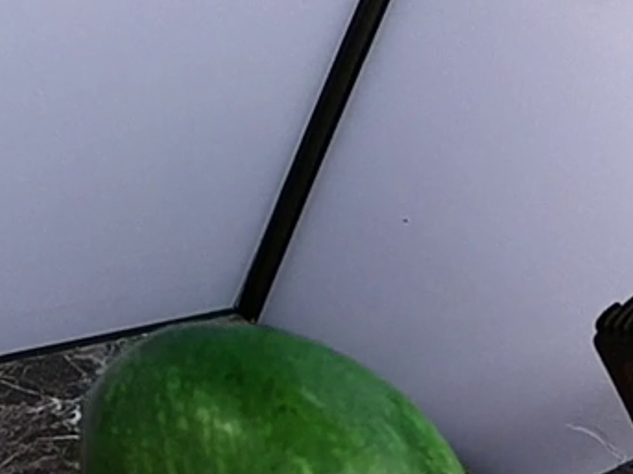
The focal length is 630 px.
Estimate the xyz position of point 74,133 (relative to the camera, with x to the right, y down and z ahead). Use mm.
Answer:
(-240, -106, 597)

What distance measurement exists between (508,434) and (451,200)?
32.2 centimetres

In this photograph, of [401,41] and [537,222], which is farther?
[401,41]

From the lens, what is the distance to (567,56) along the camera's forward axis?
73.7 cm

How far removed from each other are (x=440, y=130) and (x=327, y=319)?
32.5cm

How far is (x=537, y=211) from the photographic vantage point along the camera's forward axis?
765 millimetres

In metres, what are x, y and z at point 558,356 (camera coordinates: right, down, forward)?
(0.307, 0.148, 0.753)

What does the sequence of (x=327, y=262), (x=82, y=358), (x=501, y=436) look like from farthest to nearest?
(x=327, y=262), (x=501, y=436), (x=82, y=358)

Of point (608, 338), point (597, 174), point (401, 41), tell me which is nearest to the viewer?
point (608, 338)

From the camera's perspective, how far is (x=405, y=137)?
33.97 inches

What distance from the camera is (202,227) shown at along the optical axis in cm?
83.2

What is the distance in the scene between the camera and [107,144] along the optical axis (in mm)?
639

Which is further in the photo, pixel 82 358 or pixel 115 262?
pixel 115 262

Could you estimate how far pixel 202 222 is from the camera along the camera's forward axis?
0.828m

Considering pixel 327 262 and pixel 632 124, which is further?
pixel 327 262

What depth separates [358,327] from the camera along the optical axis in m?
0.910

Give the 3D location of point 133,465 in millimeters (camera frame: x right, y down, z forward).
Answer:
(-21, 26, 67)

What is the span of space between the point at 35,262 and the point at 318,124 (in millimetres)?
454

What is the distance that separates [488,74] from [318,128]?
0.841ft

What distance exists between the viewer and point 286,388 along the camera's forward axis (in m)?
0.074

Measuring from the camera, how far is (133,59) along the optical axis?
2.022ft

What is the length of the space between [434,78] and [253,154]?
26.6 centimetres

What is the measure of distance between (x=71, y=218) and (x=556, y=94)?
59.2cm
